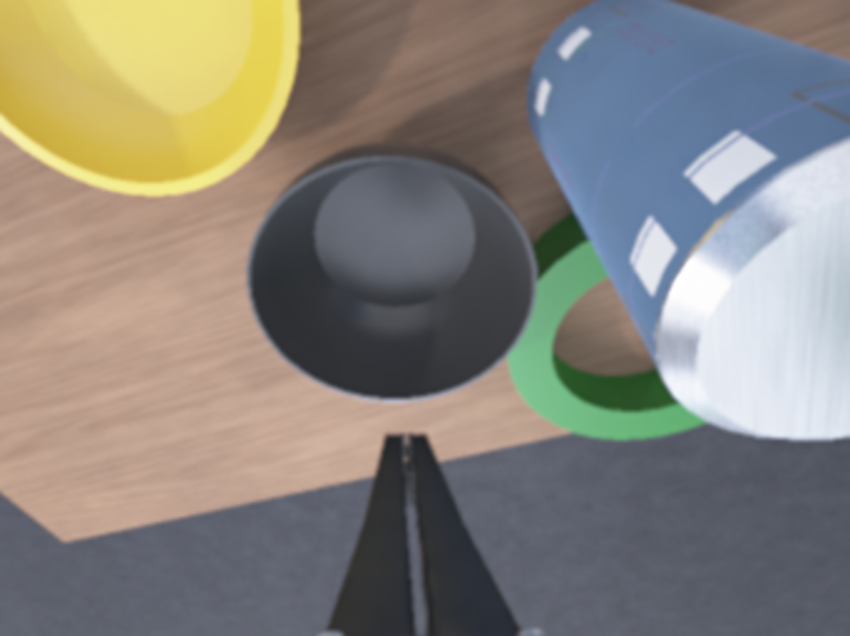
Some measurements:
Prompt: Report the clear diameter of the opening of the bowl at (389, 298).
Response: Approx. 9.2cm.

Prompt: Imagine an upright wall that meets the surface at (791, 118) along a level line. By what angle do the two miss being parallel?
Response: Approx. 0°.

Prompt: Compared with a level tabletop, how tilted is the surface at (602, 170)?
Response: Approx. 90°.

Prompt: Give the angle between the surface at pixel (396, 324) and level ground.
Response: Approx. 50°.

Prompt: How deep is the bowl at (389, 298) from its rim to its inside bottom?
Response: Approx. 4.0cm.

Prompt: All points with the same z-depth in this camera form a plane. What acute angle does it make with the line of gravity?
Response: Approx. 54°.

